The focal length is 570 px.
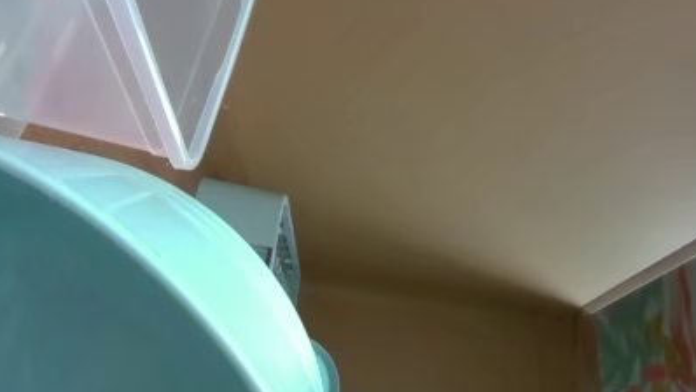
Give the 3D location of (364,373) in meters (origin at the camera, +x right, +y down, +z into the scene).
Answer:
(0.034, 0.375, 1.184)

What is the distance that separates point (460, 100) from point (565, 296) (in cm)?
60.2

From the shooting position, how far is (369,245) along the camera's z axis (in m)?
1.04

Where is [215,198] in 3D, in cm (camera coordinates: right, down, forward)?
(-14.9, 0.3, 63.6)

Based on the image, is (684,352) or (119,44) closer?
(119,44)

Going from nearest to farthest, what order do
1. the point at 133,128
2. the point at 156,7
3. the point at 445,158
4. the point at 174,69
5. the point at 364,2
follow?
the point at 133,128
the point at 174,69
the point at 156,7
the point at 364,2
the point at 445,158

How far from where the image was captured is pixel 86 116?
23.3 cm

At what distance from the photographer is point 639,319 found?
2.25m

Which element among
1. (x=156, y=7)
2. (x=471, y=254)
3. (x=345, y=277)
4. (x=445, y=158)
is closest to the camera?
(x=156, y=7)

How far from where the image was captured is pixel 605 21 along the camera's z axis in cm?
57.3

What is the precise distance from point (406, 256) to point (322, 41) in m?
0.52

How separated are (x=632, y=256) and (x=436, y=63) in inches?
21.55

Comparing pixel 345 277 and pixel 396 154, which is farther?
pixel 345 277

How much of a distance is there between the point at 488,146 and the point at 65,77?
2.019 feet

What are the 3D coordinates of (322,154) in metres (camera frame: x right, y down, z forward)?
(-0.038, -0.059, 0.834)

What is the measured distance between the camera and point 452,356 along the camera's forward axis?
1.19 m

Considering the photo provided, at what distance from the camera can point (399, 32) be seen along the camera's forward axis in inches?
24.58

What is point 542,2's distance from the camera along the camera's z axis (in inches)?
22.21

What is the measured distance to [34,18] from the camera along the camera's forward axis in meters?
0.27

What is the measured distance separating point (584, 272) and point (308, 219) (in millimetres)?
509

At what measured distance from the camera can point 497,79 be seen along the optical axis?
0.66 m

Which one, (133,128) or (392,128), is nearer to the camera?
(133,128)
